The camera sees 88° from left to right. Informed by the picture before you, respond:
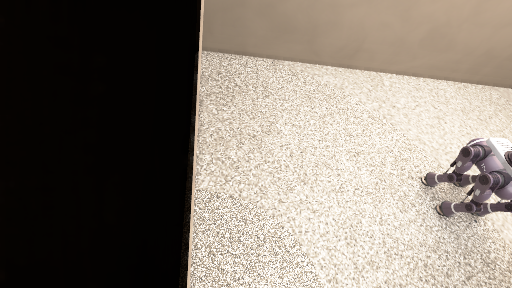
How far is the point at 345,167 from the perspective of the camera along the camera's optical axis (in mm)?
2257

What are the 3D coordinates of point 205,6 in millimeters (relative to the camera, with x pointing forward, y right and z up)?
(2411, -462, 1257)

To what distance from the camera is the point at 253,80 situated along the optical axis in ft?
8.761

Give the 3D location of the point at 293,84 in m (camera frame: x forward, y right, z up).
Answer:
(2.765, 0.393, 0.624)

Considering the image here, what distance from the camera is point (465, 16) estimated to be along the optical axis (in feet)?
8.944

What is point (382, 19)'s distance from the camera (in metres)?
2.671

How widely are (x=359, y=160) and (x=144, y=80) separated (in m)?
2.305

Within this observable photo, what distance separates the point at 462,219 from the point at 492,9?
85.59 inches

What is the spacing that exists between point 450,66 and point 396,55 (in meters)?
0.814

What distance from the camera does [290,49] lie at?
286.5cm

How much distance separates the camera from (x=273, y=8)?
2.481 meters

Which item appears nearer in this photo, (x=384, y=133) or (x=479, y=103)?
(x=384, y=133)

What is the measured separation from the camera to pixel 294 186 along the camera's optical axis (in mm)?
2042

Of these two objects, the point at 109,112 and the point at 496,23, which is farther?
the point at 496,23

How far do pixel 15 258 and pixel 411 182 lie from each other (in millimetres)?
2668

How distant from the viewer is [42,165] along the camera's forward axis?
0.106 metres

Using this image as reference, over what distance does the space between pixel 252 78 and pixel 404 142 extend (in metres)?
1.637

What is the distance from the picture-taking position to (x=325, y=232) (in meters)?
1.873

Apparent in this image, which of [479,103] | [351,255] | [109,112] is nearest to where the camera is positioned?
[109,112]

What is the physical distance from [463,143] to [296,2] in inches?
88.95

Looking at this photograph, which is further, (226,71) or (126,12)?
(226,71)

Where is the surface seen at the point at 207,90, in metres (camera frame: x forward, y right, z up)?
(2.453, -0.451, 0.498)

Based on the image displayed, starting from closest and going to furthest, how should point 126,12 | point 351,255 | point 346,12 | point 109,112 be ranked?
point 109,112
point 126,12
point 351,255
point 346,12
